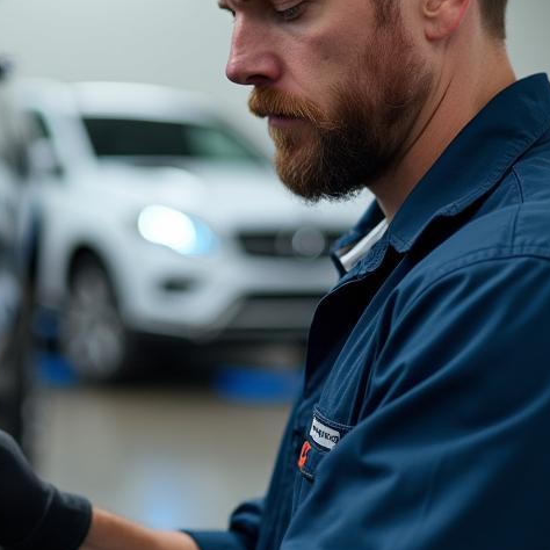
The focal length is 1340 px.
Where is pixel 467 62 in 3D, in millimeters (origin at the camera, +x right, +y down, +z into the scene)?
(175, -195, 1247)

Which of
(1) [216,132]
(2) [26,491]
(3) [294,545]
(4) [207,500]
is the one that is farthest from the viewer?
(1) [216,132]

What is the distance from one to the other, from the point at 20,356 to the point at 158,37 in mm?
9298

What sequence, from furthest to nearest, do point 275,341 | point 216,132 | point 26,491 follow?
point 216,132 → point 275,341 → point 26,491

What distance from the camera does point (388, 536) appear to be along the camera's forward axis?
0.91 meters

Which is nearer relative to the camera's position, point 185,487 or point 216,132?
point 185,487

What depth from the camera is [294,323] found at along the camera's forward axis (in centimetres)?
633

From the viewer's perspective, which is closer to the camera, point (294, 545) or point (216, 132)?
point (294, 545)

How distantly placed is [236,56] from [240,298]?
499 cm

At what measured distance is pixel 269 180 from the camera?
6855 millimetres

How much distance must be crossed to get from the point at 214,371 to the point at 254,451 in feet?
7.19

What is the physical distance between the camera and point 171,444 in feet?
17.1

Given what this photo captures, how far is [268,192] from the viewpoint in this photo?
21.6ft

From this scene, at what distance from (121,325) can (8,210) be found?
153 inches

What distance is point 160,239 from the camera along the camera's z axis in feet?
20.6

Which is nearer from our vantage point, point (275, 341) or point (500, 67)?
point (500, 67)

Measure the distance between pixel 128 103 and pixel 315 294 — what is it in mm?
1966

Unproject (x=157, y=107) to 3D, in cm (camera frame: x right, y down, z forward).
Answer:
(-68, -97, 770)

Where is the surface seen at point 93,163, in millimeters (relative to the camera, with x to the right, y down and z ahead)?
(-933, -576, 6830)

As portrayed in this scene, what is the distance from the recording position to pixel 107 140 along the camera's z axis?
721 cm

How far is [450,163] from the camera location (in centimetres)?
121

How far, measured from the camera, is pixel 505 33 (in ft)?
4.40

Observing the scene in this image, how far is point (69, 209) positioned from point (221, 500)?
2.77 metres
